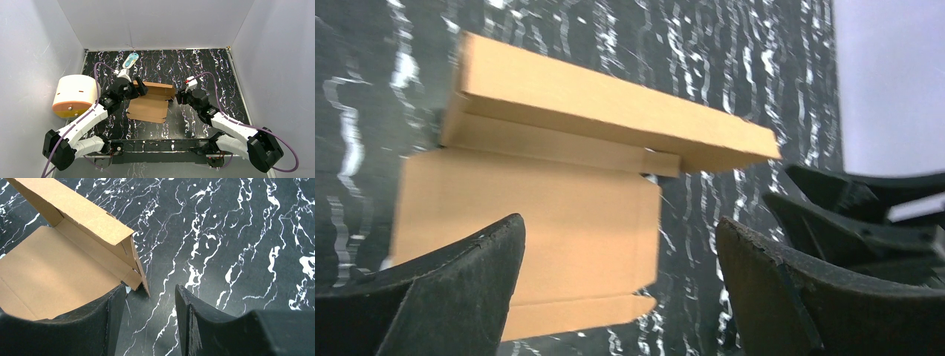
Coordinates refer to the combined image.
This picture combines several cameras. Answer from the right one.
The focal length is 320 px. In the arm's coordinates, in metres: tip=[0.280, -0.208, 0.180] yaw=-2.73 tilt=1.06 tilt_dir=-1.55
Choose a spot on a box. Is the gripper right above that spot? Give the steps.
Box: pixel (538, 201)
Going straight down, the gripper lands at: (516, 210)
Offset right in the picture ≈ 0.020 m
Offset up in the picture ≈ 0.008 m
Picture right, in the arm's axes = (cos(yaw), sin(yaw)) = (cos(-2.73), sin(-2.73)) = (-0.916, -0.400)
Picture up, in the arm's axes = (-sin(yaw), cos(yaw)) = (0.400, -0.916)
Move = offset right × picture right + offset up × picture up = 0.020 × (-0.916, -0.400) + 0.008 × (0.400, -0.916) = (-0.015, -0.015) m
Goal = tip + move = (0.280, -0.208) + (-0.015, -0.015) = (0.265, -0.223) m
Distance to move = √((-0.015)² + (-0.015)²) = 0.021 m
Lined up (within 0.02 m)? 0.021 ≥ 0.02, so no
